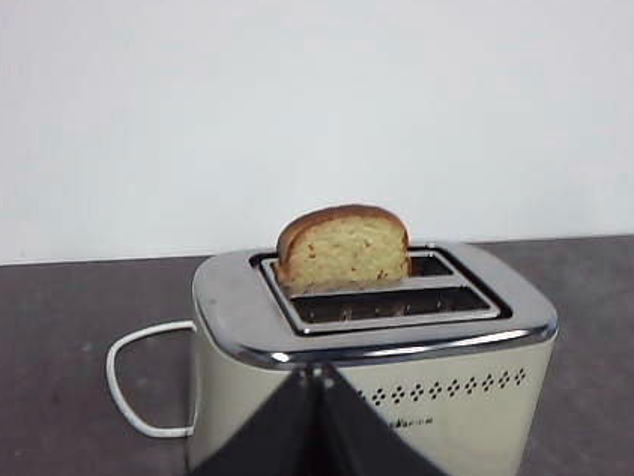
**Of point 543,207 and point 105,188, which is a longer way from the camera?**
point 543,207

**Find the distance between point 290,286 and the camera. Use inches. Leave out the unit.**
18.8

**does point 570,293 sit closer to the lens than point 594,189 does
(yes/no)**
yes

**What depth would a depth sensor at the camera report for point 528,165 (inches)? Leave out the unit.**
40.2

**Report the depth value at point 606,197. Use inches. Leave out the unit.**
43.0

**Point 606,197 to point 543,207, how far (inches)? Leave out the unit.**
4.4

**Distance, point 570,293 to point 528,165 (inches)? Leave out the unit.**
8.6

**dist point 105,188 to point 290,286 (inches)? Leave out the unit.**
17.6

